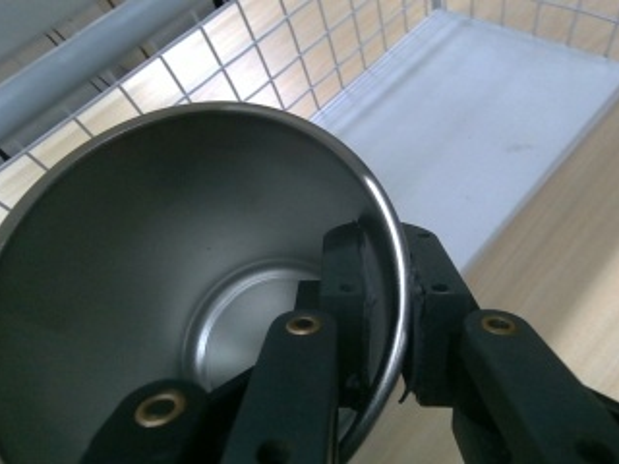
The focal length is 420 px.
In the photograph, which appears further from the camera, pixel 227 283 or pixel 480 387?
pixel 227 283

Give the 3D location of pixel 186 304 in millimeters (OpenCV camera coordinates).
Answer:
(-48, 29, 170)

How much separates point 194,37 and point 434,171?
0.306 m

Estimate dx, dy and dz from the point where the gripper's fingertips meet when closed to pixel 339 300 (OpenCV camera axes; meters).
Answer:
(-0.011, 0.005, -0.035)

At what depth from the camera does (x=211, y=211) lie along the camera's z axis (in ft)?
0.519

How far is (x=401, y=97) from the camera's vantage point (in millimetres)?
286

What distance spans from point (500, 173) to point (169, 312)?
18.7 centimetres

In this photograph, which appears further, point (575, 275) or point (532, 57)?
point (532, 57)

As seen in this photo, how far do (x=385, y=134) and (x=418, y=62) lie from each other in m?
0.072

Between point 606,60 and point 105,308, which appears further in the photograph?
point 606,60

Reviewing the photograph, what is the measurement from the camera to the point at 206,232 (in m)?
0.164

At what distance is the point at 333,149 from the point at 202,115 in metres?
0.040

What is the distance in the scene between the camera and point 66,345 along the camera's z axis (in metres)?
0.122

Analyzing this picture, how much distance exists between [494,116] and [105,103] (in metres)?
0.347

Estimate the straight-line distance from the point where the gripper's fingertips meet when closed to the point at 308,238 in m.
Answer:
0.054

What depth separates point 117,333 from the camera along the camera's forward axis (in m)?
0.143

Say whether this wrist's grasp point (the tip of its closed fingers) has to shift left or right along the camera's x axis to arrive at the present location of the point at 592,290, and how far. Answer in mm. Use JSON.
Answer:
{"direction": "right", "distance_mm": 124}

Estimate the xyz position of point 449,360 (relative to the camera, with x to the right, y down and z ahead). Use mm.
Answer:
(26, 24, 77)

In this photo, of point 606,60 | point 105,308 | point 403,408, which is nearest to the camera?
point 105,308

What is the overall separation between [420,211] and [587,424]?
0.191 m

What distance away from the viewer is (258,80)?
357mm

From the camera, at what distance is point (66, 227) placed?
0.121 m

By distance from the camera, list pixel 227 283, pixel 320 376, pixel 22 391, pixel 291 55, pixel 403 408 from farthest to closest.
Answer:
pixel 291 55 → pixel 403 408 → pixel 227 283 → pixel 22 391 → pixel 320 376

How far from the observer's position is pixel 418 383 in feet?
0.262

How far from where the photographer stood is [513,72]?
271mm

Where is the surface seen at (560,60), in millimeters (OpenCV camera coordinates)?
(166, -113, 266)

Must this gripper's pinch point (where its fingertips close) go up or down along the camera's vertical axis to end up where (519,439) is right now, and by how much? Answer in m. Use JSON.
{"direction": "down", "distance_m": 0.019}
